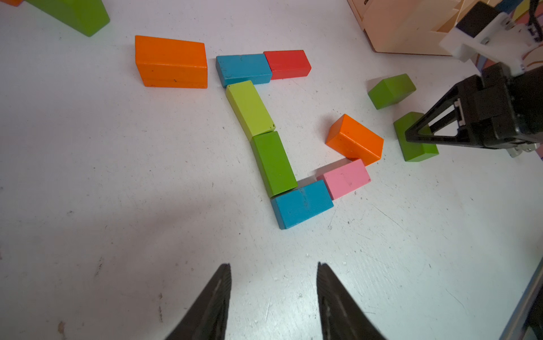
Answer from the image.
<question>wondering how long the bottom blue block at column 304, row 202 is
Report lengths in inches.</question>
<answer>Approximately 2.4 inches.</answer>
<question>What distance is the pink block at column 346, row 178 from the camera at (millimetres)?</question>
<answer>About 212 millimetres.</answer>
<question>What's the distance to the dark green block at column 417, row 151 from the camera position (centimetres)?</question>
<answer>The dark green block at column 417, row 151 sits about 26.3 centimetres away.</answer>
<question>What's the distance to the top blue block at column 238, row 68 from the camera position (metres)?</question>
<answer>About 0.213 metres from the camera.</answer>
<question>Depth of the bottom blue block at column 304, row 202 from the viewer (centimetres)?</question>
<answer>About 18.8 centimetres.</answer>
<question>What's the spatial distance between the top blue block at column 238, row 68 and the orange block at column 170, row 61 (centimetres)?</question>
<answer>About 6.9 centimetres, straight-line.</answer>
